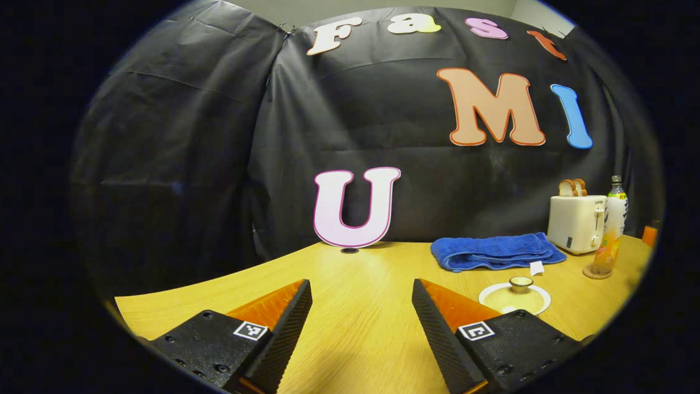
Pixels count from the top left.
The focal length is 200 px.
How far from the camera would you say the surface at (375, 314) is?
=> Approximately 0.269 m.
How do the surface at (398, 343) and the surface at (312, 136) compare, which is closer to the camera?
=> The surface at (398, 343).
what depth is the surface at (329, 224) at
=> Approximately 0.747 m.
